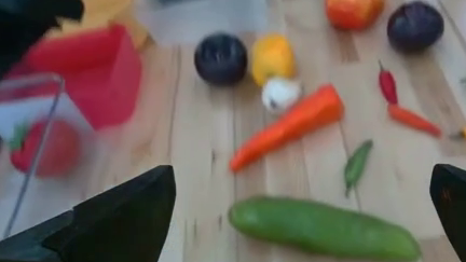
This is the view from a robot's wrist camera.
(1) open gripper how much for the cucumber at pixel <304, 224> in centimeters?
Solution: 4.1 cm
